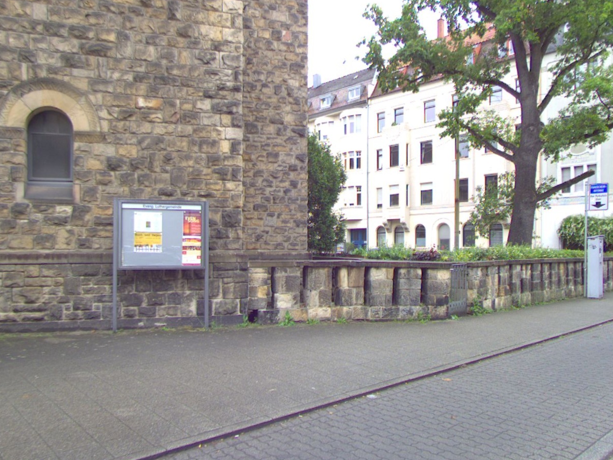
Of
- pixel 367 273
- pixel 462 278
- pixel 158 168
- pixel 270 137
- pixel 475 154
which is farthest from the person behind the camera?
pixel 475 154

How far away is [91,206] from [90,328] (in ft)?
5.99

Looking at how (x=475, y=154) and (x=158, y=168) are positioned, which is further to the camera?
(x=475, y=154)

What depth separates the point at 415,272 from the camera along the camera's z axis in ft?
31.5

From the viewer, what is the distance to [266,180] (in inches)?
476

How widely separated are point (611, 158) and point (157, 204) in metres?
36.8

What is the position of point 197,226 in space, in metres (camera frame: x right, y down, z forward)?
(-1.75, -0.05, 8.06)

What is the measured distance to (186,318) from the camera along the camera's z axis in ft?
26.8

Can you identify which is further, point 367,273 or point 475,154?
point 475,154

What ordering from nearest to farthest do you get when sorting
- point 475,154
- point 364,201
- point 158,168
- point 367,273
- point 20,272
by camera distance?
1. point 20,272
2. point 158,168
3. point 367,273
4. point 475,154
5. point 364,201

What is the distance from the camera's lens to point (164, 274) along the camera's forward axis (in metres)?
8.07

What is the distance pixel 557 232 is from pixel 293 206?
32220 mm

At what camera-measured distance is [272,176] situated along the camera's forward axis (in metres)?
12.1

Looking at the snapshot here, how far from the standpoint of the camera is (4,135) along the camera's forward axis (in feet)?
24.4

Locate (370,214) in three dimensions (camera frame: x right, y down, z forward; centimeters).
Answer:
(630, -142, 5078)

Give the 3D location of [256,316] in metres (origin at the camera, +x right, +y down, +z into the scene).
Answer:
(-0.87, 1.46, 8.77)

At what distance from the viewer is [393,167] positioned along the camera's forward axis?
47995 mm

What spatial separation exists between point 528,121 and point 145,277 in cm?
2145

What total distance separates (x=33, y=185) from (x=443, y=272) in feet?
24.1

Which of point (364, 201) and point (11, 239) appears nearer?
point (11, 239)

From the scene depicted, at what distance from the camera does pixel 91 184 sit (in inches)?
309

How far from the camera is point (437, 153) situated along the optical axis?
150 feet

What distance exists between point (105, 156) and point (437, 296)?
640cm
